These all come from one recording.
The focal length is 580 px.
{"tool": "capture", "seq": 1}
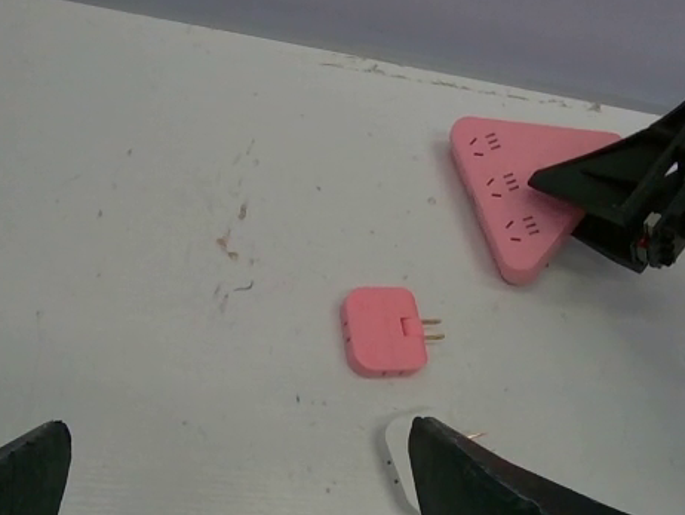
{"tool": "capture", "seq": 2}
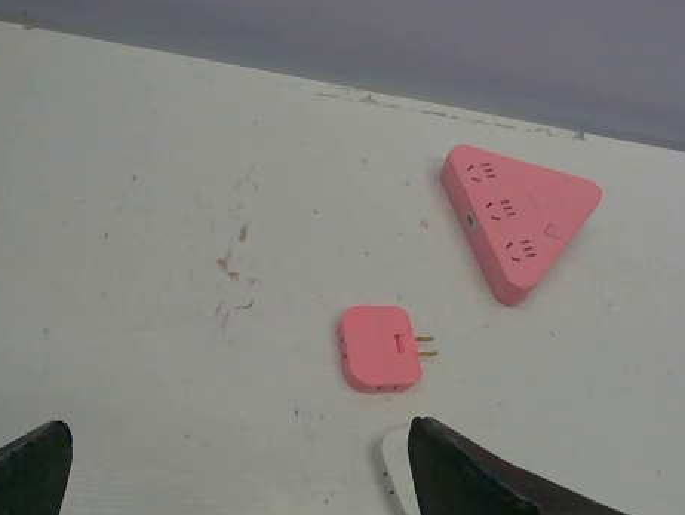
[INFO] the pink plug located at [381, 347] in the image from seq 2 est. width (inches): 2.4
